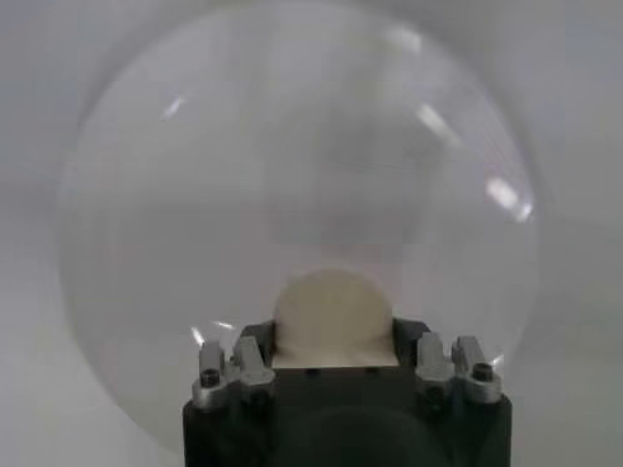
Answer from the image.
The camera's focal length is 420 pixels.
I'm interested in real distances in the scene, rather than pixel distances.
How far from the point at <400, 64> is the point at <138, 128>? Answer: about 18.0 cm
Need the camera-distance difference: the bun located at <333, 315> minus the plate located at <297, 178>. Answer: about -7.4 cm
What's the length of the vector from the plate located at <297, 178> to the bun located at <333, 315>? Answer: about 11.2 cm
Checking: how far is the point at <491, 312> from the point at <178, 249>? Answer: about 22.2 cm
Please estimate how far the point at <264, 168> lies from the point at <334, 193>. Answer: about 5.2 cm
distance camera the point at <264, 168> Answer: about 29.4 cm
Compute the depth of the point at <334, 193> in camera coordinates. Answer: about 29.5 cm
